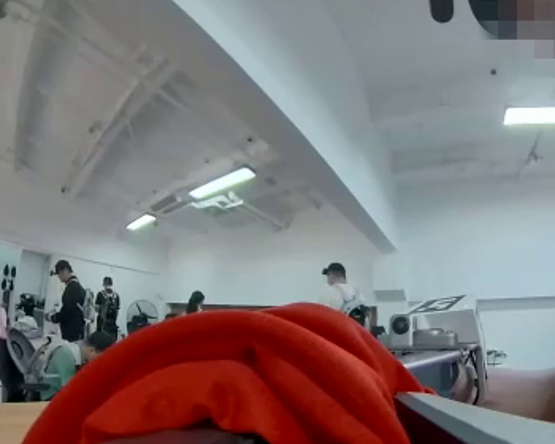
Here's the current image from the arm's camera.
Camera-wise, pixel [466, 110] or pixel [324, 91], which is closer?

Pixel [324, 91] is in front.

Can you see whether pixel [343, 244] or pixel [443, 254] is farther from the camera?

Probably pixel [343, 244].

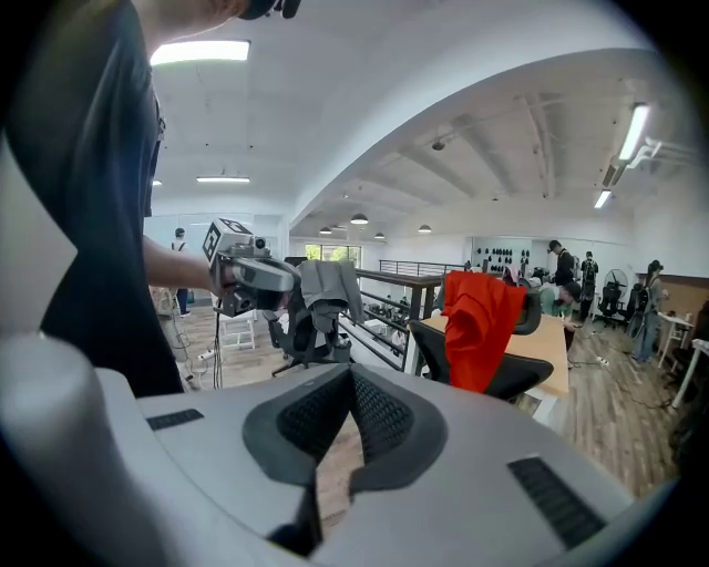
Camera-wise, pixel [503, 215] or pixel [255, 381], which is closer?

Pixel [255, 381] is in front.

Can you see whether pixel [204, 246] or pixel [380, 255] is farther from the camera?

Probably pixel [380, 255].

